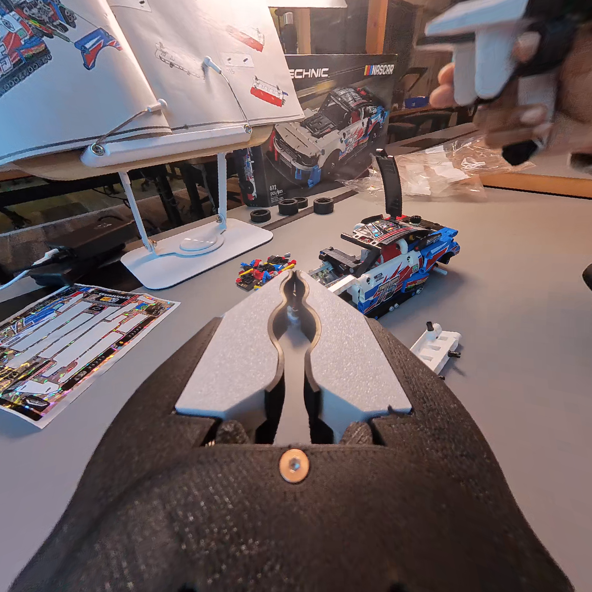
Of the point at [124, 267] and the point at [554, 293], the one in front from the camera's view is the point at [554, 293].
From the camera's viewpoint, the closer of the point at [71, 77] and the point at [469, 143] is the point at [71, 77].
The distance from the camera to the point at [160, 421] is 6.2 cm.
